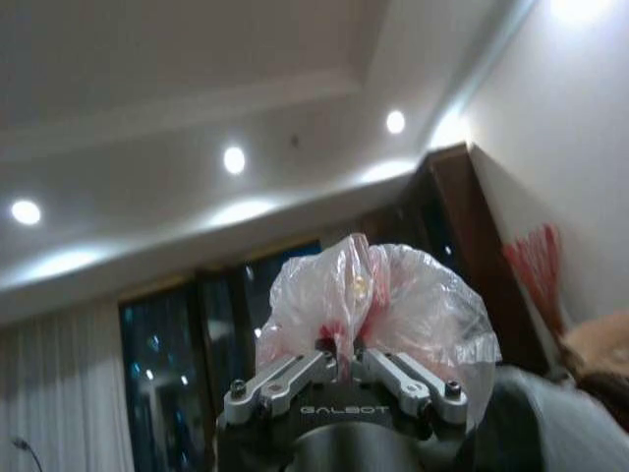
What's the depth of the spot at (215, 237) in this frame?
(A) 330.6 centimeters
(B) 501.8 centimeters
A
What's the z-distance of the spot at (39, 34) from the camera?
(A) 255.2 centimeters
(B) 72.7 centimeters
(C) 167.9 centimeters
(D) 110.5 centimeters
C
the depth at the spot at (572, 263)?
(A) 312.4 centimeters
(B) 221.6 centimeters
B
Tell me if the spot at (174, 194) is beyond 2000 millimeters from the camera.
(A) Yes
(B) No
A
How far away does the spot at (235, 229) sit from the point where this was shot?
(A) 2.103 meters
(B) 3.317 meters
B
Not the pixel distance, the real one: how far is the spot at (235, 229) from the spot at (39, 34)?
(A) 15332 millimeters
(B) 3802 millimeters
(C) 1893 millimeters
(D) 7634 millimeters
C
